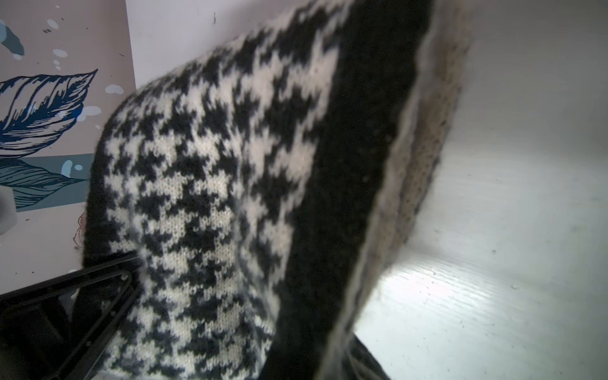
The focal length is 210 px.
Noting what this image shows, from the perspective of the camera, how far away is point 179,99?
0.386 feet

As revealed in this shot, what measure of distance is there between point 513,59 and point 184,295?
24.7 centimetres

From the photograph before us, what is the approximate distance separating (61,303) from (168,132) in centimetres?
11.1

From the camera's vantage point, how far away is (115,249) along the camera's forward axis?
141 millimetres

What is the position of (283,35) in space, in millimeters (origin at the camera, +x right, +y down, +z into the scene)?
(-8, -53, 79)

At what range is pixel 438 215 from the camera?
161 millimetres

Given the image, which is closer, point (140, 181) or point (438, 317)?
point (140, 181)

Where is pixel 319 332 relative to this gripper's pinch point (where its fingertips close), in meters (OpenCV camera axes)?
(0.004, -0.006, -0.025)

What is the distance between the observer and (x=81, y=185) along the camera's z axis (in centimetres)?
39.7

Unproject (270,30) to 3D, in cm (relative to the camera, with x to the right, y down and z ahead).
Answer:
(-1.3, -5.8, 8.4)

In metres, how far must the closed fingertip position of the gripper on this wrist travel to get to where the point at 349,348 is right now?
0.034

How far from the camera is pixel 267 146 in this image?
0.084 meters

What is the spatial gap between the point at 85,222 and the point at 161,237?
60 millimetres

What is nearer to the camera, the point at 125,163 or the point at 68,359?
the point at 68,359

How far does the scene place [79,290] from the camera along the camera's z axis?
13.1cm

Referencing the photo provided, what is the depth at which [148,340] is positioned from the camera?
144mm

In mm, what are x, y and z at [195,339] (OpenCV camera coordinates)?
(-74, 95, 143)

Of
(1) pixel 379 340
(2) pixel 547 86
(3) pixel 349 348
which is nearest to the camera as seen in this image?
(3) pixel 349 348

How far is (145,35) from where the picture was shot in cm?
33.7

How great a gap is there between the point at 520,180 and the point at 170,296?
0.236 m

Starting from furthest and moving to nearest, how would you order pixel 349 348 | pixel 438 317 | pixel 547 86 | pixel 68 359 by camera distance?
1. pixel 438 317
2. pixel 547 86
3. pixel 68 359
4. pixel 349 348

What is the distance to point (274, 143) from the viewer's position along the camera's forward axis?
81mm

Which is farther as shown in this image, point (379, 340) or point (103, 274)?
point (379, 340)

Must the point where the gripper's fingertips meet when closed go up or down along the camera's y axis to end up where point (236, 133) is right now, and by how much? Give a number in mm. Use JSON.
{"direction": "up", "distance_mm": 75}

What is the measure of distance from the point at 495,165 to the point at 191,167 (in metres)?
0.192

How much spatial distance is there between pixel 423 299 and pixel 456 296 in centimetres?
2.4

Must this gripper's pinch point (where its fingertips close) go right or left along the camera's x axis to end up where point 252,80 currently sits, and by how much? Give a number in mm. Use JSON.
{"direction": "left", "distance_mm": 22}
